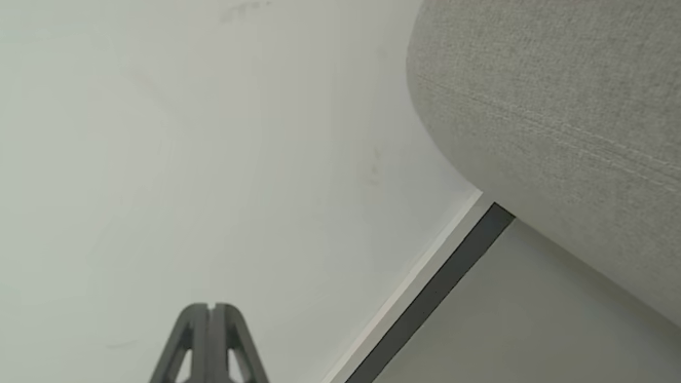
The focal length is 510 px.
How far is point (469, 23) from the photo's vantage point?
0.357 metres

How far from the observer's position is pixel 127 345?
59.5 cm

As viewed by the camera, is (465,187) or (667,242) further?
(465,187)

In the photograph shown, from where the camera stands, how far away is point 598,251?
0.303m

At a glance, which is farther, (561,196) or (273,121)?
(273,121)

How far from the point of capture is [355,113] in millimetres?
594

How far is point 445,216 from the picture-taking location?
26.81 inches

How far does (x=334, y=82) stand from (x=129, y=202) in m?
0.259

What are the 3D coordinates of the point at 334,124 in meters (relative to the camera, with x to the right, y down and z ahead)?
(-0.010, -0.073, 0.589)

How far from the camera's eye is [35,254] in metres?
0.516

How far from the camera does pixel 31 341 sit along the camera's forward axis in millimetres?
548

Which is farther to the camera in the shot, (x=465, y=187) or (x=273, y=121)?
(x=465, y=187)

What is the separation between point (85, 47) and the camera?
0.475 metres

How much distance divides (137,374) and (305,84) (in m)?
0.427

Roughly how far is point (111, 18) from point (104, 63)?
1.61 inches

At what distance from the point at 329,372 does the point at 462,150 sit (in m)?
0.441

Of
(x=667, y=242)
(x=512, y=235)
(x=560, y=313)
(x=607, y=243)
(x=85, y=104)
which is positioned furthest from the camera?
(x=512, y=235)

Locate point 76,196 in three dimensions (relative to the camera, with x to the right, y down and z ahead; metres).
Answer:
(-0.290, 0.000, 0.514)

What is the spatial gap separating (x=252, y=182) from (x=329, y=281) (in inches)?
6.92

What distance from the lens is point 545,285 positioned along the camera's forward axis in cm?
63.4

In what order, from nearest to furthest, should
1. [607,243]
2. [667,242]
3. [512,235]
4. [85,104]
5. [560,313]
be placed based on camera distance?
[667,242] → [607,243] → [85,104] → [560,313] → [512,235]

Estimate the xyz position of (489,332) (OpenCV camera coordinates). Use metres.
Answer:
(0.182, 0.176, 0.655)

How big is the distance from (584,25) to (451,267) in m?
0.465
